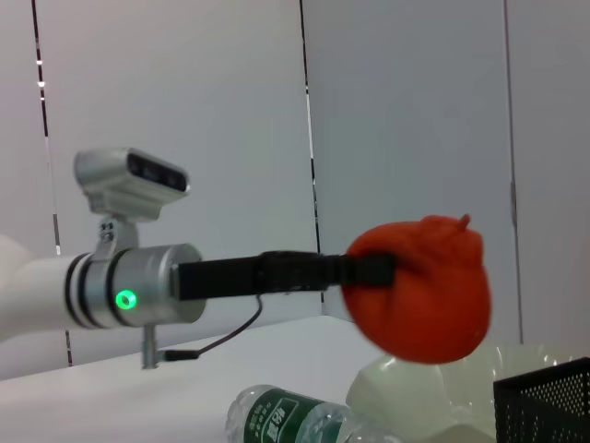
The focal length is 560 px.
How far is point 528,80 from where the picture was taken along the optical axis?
570 mm

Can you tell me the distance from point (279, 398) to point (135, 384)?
31.2 centimetres

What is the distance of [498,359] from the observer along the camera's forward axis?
531mm

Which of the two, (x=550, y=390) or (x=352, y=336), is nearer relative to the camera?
(x=550, y=390)

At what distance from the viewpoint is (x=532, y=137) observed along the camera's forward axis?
0.572 metres

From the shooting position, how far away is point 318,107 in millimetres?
906

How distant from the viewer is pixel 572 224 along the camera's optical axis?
1.789 ft

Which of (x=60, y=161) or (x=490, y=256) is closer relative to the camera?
(x=490, y=256)

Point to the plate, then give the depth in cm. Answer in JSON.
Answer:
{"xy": [406, 401], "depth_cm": 50.5}

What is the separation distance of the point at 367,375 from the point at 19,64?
601 millimetres

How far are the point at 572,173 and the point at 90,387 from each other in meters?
0.590

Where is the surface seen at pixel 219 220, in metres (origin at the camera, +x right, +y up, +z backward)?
(-0.128, 0.004, -0.875)

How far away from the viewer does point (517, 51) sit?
22.73 inches

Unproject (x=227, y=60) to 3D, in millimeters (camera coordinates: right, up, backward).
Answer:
(-114, 251, -866)

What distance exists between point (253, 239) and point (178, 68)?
0.934 ft

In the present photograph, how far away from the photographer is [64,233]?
30.79 inches

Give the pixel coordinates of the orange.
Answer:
[419,289]

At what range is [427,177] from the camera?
2.322ft

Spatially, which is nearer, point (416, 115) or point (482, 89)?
point (482, 89)
